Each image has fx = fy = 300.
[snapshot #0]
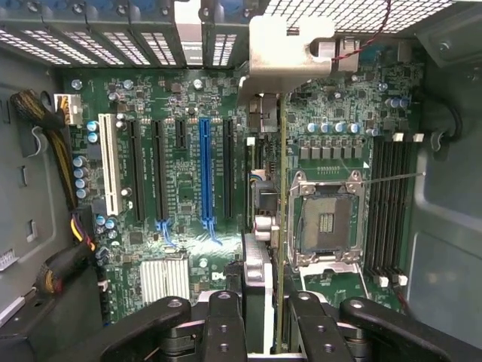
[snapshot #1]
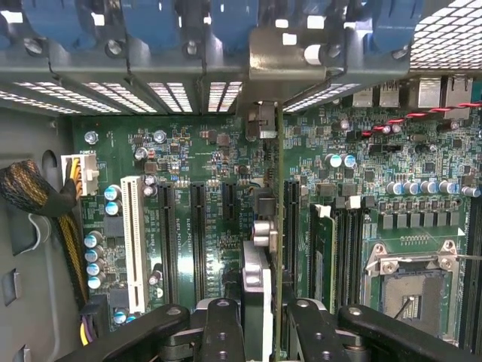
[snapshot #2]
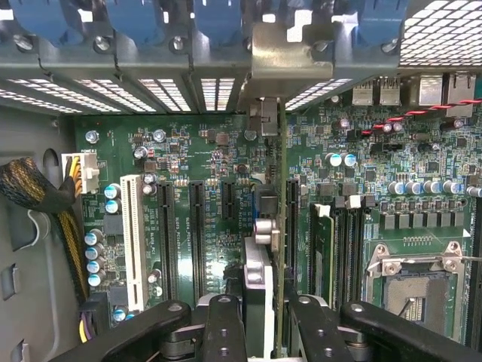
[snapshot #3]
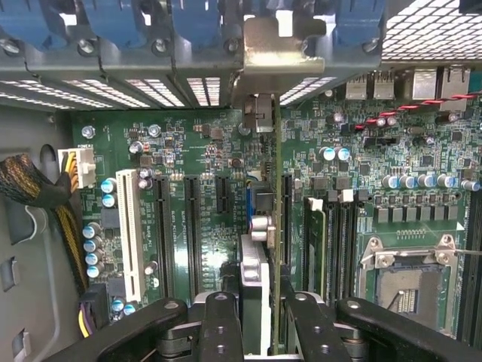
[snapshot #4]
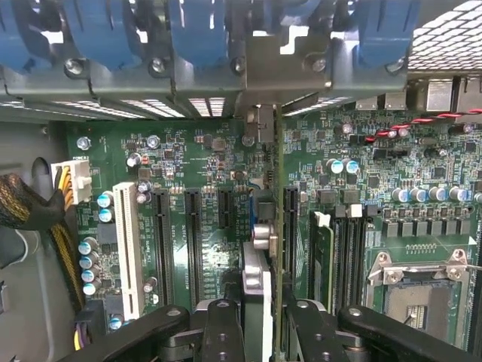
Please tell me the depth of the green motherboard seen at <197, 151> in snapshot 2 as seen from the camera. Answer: approximately 0.192 metres
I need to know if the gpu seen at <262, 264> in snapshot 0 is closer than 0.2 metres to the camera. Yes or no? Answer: yes
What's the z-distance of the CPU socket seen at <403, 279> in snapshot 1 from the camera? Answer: approximately 0.217 metres
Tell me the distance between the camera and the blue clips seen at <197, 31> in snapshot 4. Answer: approximately 0.061 metres
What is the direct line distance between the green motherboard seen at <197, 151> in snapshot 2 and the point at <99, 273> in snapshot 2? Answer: approximately 0.101 metres
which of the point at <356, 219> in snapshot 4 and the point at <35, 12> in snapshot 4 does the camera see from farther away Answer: the point at <356, 219> in snapshot 4
